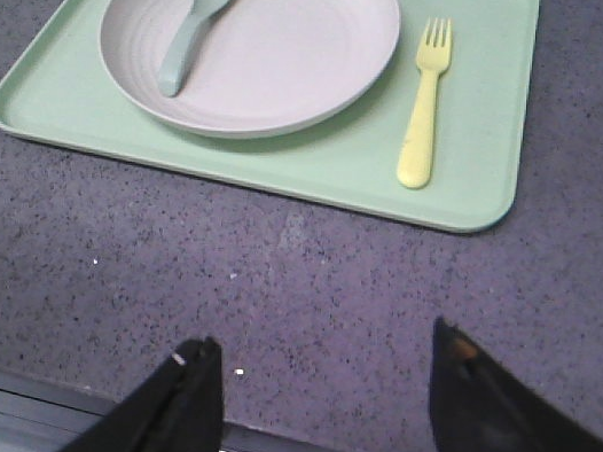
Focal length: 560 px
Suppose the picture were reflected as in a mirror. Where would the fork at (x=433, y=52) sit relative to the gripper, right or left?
left
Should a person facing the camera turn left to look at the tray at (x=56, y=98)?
no
